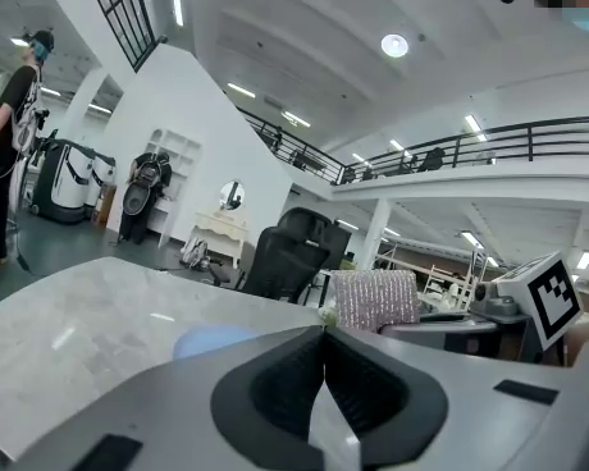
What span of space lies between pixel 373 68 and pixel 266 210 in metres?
4.525

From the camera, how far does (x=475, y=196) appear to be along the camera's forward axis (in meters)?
2.070

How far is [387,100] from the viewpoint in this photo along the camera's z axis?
4.423 m

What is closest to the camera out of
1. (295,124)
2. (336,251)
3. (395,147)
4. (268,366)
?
(268,366)

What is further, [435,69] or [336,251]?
[435,69]

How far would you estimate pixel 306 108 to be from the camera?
5910 millimetres

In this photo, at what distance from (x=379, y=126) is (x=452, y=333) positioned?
19.747ft

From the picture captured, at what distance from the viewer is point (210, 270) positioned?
3.862 ft

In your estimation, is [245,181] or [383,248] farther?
[383,248]

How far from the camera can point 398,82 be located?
3.761 m

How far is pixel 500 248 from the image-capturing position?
3.440 metres

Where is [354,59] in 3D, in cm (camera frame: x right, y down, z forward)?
(136.3, -450.0, 371.4)

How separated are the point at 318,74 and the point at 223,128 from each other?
11.161 feet

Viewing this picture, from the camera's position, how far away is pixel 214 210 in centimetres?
352.0

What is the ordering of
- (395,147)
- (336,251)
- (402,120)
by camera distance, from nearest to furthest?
(336,251) → (402,120) → (395,147)

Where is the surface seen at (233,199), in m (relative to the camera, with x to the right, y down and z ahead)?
(-1.172, -0.693, 3.648)

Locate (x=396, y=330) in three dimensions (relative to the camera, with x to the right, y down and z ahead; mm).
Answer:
(87, 85, 145)

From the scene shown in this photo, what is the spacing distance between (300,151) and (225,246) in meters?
3.731

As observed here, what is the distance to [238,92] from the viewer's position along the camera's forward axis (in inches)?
219.75

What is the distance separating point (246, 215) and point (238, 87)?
501.6cm

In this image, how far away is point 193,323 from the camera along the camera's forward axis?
45.0cm

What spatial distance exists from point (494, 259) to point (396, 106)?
5172 millimetres
